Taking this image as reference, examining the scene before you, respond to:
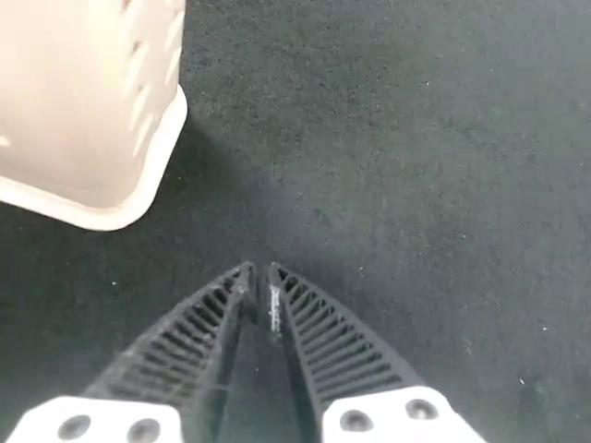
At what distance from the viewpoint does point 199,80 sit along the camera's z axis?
7.18 inches

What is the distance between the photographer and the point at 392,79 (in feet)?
0.696

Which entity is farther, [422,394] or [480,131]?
[480,131]

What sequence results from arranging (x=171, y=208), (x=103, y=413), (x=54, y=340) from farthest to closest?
(x=171, y=208)
(x=54, y=340)
(x=103, y=413)

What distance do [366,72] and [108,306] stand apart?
0.514ft

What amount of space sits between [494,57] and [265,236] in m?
0.173

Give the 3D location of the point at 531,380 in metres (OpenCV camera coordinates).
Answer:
(0.104, 0.072, 0.182)

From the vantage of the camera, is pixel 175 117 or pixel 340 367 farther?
pixel 175 117

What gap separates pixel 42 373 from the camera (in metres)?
0.136

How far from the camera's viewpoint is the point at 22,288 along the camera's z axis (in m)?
0.142

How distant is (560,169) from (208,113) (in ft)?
0.612

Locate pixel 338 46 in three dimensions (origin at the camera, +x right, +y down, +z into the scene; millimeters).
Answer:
(24, -84, 208)

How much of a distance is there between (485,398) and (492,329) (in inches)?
1.14

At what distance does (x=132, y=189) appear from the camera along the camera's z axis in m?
0.155

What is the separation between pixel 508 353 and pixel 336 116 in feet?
0.425

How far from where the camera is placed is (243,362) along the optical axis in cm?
14.9

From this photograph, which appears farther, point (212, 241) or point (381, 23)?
point (381, 23)

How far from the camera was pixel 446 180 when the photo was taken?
0.666 feet

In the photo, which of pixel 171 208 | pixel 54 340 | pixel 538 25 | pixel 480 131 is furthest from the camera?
pixel 538 25

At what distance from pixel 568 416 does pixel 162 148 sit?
0.677 ft

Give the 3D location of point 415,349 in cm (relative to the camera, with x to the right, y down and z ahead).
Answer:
(5.1, 5.5, 17.2)

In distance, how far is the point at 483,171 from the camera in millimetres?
211

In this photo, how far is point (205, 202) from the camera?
167 millimetres
